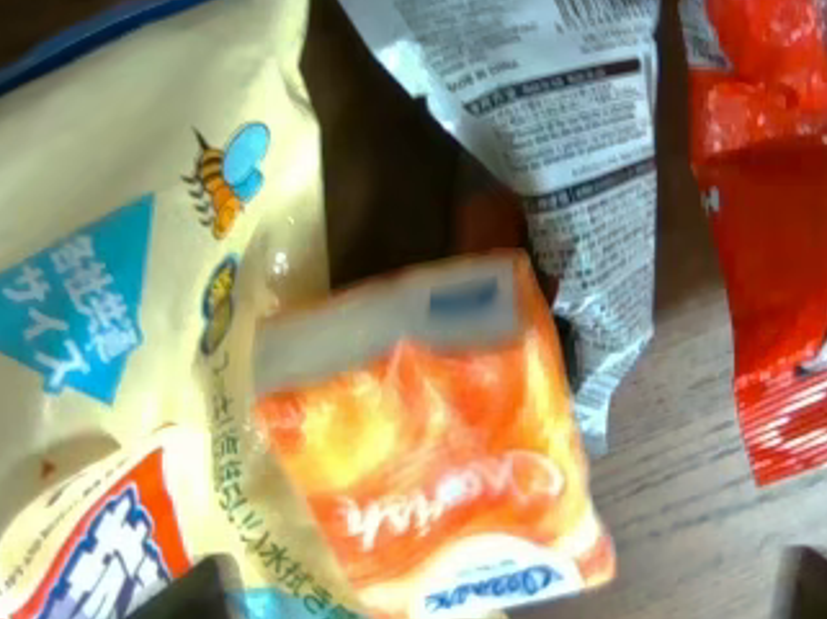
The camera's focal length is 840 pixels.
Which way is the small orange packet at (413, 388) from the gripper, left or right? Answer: Left
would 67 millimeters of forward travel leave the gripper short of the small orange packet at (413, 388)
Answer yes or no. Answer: No
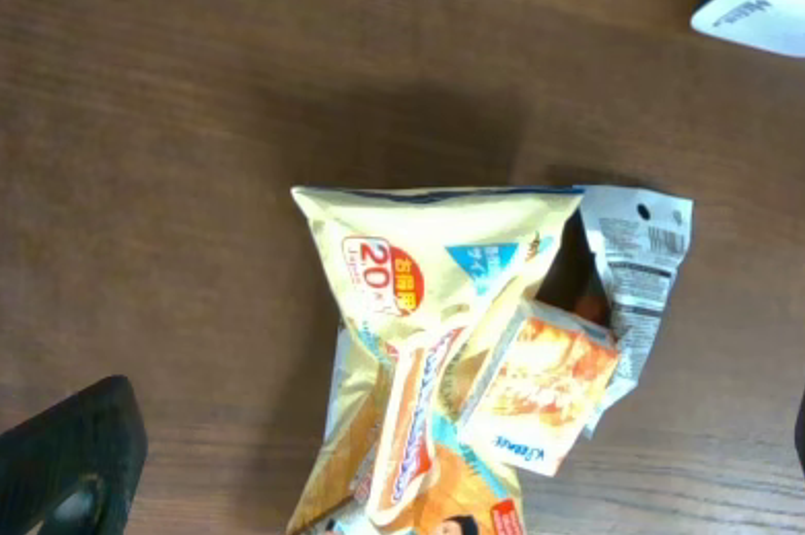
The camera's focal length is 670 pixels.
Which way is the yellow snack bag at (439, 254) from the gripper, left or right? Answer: Left
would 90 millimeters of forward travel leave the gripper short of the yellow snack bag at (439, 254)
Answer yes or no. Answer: Yes
